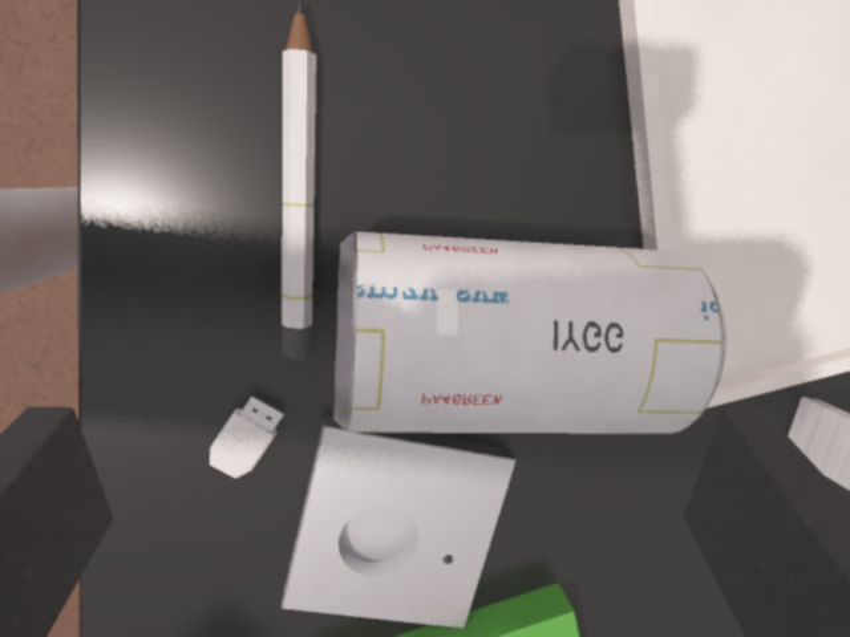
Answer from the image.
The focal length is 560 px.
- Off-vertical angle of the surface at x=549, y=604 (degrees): 0°
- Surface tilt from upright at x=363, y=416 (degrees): 55°
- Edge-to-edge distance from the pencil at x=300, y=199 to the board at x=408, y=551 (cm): 3 cm
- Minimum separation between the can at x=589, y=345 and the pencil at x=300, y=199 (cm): 1 cm
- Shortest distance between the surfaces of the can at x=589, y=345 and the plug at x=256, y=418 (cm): 3 cm
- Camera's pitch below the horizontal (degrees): 74°
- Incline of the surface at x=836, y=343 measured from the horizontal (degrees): 1°
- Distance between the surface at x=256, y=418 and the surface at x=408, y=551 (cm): 9 cm
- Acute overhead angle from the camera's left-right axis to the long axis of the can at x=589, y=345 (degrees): 4°
